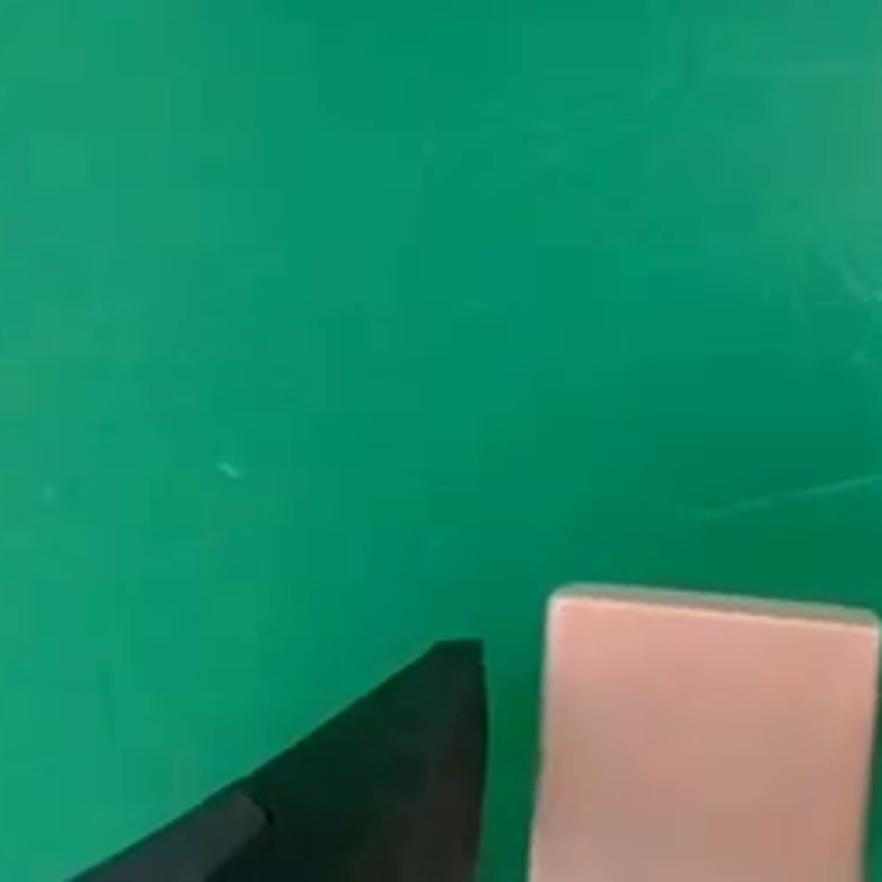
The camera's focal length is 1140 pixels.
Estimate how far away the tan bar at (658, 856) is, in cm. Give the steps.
True span ~ 2.7 cm
Endpoints: (533, 847), (858, 872)
Span in pixels = sqrt((858 - 533)**2 + (872 - 847)**2) = 326 px
Depth = focal length * true span / span in pixels = 1140 * 2.7 / 326 = 9.4 cm
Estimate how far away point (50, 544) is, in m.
0.12
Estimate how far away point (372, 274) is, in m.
0.11
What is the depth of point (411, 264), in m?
0.11
